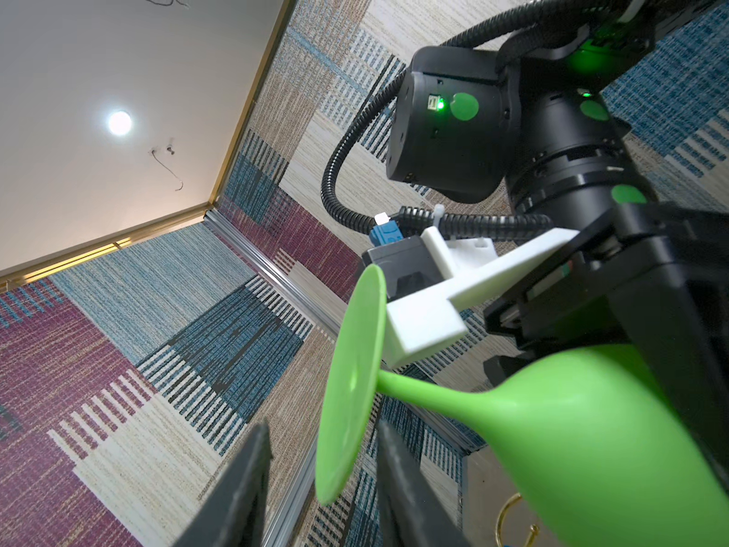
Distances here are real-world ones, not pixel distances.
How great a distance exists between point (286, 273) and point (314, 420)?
14.90 inches

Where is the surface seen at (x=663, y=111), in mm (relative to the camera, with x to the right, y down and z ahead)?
(467, -241, 553)

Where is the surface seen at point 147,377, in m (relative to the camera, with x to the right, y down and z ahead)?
(-0.380, 0.170, 0.491)

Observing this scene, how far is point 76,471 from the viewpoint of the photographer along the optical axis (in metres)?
0.369

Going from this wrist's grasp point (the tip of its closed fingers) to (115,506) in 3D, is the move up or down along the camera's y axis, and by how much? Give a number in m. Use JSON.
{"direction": "down", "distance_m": 0.247}

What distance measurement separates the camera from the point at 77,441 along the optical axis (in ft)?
1.258

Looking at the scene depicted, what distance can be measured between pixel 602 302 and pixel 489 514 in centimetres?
74.8

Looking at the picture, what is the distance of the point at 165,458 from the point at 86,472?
99 millimetres

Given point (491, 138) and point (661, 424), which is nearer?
point (661, 424)

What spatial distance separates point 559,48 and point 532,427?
0.184 metres

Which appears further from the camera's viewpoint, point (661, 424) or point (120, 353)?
point (120, 353)

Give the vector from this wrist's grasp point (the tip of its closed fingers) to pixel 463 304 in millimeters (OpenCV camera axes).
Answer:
(54, -37, 40)

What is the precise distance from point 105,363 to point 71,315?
0.102 m

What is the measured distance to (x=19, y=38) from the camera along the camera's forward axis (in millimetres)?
904

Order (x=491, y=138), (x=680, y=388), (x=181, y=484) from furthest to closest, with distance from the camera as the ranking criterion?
(x=181, y=484)
(x=491, y=138)
(x=680, y=388)

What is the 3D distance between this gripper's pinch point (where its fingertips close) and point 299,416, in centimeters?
62.3

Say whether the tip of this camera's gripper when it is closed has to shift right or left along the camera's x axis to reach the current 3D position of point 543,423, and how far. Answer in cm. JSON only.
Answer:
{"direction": "right", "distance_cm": 7.2}

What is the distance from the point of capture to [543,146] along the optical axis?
177mm

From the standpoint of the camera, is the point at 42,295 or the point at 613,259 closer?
the point at 613,259

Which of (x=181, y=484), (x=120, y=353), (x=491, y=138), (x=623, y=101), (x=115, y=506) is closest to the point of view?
(x=491, y=138)

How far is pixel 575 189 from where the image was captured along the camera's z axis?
0.523 ft

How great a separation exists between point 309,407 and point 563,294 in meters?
0.643

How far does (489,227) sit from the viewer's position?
148 millimetres

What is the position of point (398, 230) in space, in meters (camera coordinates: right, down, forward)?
(0.015, -0.019, 0.149)

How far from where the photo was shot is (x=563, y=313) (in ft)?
0.452

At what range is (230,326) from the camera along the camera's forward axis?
0.668 metres

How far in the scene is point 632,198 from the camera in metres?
0.156
